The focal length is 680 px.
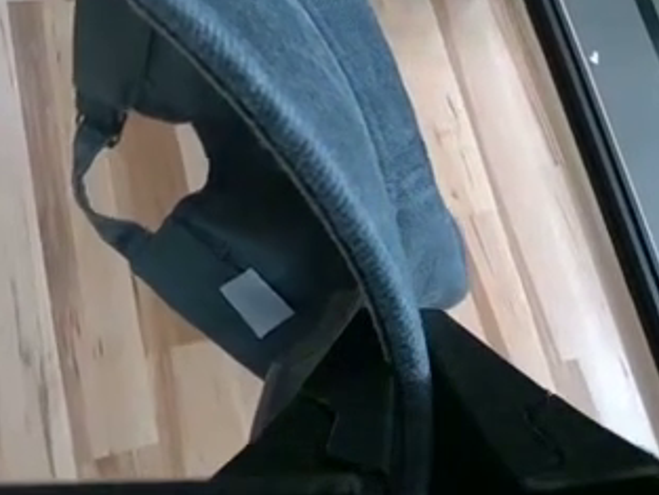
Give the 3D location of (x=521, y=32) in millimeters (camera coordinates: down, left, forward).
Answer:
(-185, -165, 575)

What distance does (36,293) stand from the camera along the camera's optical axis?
0.380m

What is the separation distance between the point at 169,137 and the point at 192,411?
171 millimetres

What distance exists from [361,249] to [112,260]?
0.340 m

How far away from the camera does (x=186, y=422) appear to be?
0.387m

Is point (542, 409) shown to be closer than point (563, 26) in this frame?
Yes

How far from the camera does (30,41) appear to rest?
0.421 meters

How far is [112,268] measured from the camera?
0.398 meters

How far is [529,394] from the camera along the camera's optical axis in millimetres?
75

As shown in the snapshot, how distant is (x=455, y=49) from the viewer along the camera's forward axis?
0.543m

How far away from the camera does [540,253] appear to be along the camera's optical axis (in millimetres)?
510

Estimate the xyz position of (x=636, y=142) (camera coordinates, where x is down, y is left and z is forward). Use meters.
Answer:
(-0.282, -0.824, 1.797)

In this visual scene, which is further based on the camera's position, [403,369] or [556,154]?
[556,154]

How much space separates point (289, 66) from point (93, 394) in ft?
1.074

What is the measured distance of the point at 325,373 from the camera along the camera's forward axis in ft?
0.263

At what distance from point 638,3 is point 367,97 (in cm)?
220.8

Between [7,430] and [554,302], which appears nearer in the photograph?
[7,430]
